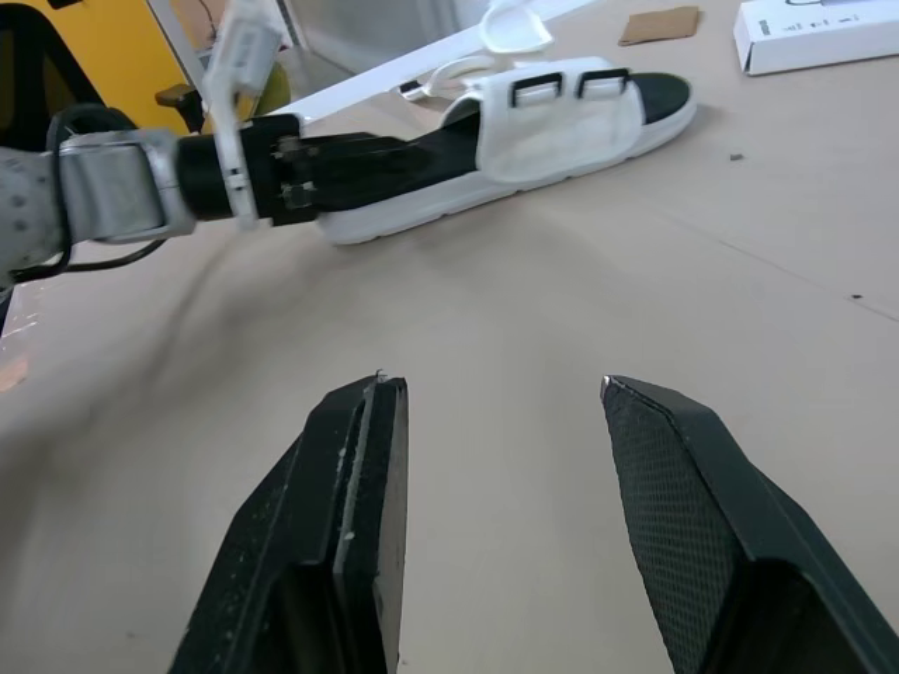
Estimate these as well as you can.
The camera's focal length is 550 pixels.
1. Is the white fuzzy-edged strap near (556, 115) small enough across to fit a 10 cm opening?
yes
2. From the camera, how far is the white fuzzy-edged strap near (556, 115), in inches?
13.8 in
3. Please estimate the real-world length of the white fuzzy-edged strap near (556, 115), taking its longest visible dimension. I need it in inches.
4.3 in
